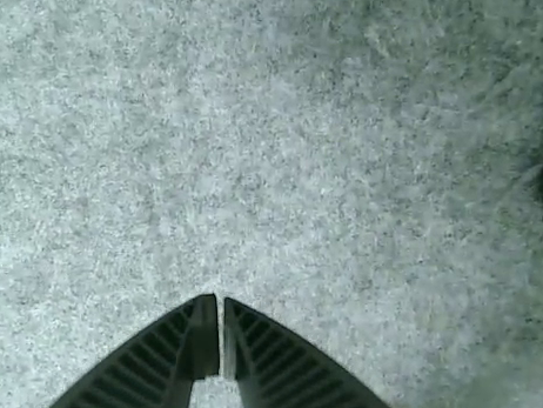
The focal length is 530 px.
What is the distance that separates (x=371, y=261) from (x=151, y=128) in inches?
4.26

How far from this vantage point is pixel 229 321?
0.404ft

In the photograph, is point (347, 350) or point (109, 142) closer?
point (109, 142)

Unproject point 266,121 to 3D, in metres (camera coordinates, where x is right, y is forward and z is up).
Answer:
(-0.002, 0.213, 0.033)

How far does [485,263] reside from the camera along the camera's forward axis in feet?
0.758

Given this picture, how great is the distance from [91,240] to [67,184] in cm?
2.6

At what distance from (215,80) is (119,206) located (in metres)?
0.066

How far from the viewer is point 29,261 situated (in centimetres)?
22.6

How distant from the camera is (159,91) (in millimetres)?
208

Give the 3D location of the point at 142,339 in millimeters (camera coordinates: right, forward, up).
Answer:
(-27, 112, -29)

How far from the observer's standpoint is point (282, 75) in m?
0.208

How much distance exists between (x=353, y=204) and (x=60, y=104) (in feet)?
0.410

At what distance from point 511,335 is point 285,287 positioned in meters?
0.104

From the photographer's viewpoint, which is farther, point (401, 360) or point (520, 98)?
point (401, 360)

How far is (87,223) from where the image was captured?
0.729 feet

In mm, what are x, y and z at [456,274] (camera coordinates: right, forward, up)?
(80, 232, -30)

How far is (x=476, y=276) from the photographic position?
23.2 cm

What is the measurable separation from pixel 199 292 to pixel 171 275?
0.047ft

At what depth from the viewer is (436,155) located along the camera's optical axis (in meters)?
0.218

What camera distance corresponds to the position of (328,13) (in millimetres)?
203

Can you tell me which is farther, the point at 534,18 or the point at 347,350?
the point at 347,350
